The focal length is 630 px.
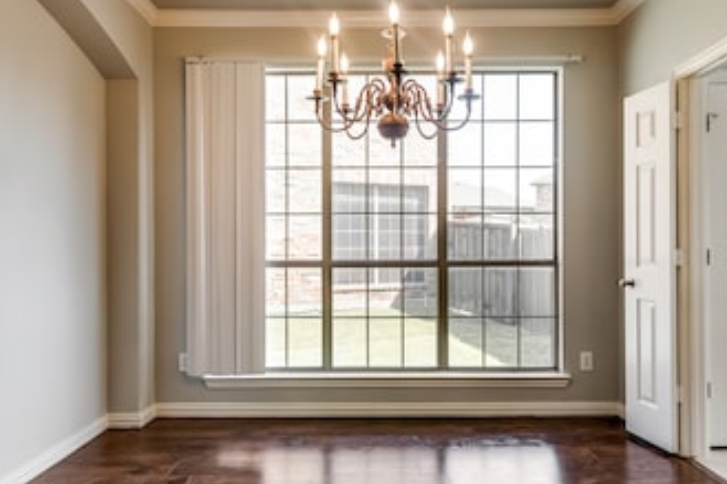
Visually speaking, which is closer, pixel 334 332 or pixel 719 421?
pixel 719 421

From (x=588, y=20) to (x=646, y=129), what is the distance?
975mm

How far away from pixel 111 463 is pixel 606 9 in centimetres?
395

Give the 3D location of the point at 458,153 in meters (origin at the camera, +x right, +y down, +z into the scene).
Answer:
(0.65, -0.59, 4.26)

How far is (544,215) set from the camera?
424 cm

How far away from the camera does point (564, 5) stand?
13.0ft

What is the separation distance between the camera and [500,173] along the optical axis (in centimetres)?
426

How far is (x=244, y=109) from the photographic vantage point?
4.10m

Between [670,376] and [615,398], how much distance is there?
831 millimetres

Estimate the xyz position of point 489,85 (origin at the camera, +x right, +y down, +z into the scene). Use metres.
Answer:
(0.87, -1.06, 4.28)

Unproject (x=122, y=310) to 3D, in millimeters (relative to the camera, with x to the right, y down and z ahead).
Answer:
(-1483, 428, 3985)

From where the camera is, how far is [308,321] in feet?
14.1

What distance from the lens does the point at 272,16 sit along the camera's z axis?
4104 millimetres

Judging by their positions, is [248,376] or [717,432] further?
[248,376]

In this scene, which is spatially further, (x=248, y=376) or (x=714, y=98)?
(x=248, y=376)

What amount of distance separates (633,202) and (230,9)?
2.77 metres

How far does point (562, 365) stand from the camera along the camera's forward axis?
411cm

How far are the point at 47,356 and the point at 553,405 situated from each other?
301 centimetres

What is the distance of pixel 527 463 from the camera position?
126 inches

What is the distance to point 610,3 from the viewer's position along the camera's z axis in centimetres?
393

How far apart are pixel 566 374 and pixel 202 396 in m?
2.39
